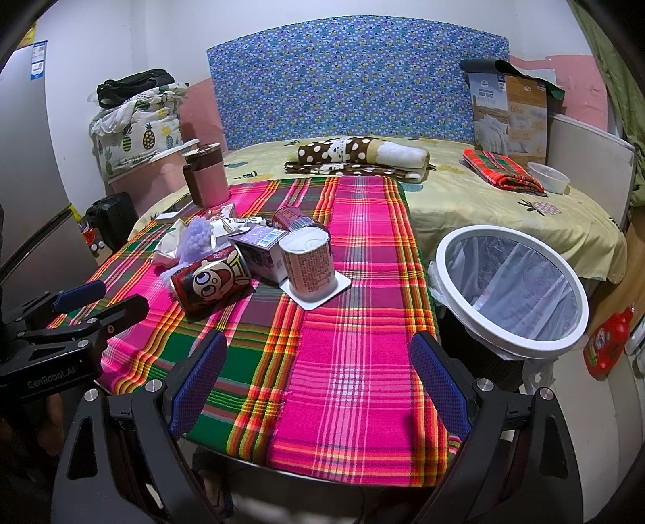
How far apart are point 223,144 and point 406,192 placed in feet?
4.533

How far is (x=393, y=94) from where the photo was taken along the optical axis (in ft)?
3.693

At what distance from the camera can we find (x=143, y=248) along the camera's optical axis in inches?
15.98

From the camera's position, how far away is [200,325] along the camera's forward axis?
24.2 centimetres

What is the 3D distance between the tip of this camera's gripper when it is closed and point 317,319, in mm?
104

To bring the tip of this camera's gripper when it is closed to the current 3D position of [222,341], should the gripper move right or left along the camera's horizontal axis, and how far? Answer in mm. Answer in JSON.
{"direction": "left", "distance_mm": 43}

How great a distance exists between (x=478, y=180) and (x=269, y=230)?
0.808 m

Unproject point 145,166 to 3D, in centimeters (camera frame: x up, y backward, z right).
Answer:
(50.5, -95.0, -84.0)

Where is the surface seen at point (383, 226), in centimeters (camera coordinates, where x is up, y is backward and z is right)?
(6.3, -36.1, 10.3)

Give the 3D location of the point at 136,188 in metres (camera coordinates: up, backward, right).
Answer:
(0.419, -1.019, -0.944)

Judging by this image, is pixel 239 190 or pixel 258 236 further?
pixel 239 190

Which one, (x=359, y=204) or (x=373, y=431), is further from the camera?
(x=359, y=204)

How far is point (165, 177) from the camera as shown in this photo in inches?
39.79

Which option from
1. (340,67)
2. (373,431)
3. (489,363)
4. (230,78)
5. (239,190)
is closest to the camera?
(373,431)

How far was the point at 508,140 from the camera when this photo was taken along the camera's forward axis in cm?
78.2

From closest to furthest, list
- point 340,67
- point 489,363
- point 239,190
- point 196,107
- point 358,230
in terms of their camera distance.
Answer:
point 489,363, point 358,230, point 239,190, point 340,67, point 196,107

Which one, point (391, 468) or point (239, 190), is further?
point (239, 190)

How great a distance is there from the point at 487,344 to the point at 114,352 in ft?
1.324

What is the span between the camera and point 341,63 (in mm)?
1063

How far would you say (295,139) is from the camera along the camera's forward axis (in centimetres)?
139.8

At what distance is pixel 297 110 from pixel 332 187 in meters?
1.137

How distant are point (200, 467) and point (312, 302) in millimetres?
213

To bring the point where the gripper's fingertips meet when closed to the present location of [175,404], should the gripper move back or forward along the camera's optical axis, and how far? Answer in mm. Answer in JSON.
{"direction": "back", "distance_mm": 68}

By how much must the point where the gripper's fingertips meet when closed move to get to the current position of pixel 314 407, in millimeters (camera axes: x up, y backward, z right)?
(-66, -33, -2)

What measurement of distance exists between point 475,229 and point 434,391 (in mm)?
331

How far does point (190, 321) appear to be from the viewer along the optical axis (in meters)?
0.247

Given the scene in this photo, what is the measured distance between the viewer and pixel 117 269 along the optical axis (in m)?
0.358
